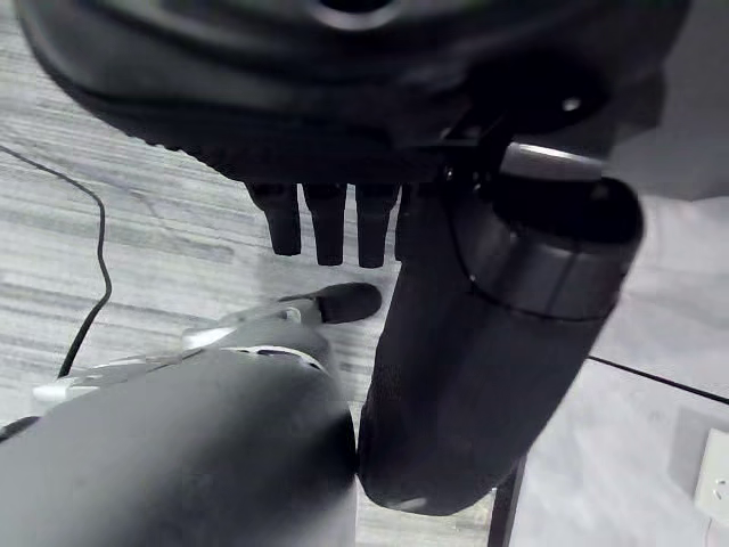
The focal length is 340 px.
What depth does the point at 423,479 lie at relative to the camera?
8.5 cm

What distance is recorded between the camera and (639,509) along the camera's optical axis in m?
0.42

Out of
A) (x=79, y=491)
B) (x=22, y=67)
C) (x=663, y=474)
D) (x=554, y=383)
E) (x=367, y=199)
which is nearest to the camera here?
(x=79, y=491)

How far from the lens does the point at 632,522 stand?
0.43 metres

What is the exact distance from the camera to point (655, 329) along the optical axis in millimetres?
447

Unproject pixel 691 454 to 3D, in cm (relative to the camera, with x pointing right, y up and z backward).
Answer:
(34.2, -18.3, -37.4)

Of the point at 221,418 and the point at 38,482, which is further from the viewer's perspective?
the point at 221,418

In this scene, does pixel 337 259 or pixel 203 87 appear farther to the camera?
pixel 337 259

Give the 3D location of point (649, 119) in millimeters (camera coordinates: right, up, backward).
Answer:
(48, 30, -61)

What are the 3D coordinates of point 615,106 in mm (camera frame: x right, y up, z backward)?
(34, 26, -50)

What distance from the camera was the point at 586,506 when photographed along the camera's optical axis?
0.51m

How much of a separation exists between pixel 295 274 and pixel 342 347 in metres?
0.15

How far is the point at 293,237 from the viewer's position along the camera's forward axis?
15.6 centimetres

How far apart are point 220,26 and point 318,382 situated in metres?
0.10

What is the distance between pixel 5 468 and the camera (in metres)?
0.07

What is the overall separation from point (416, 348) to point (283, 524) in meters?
0.04

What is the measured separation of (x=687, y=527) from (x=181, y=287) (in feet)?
2.48

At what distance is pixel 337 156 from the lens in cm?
6.2

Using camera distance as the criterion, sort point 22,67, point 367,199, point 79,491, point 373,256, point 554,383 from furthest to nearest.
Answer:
point 22,67 > point 373,256 > point 367,199 > point 554,383 > point 79,491

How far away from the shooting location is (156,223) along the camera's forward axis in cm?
58.5

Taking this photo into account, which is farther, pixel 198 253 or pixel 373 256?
pixel 198 253

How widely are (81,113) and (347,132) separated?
74.8cm
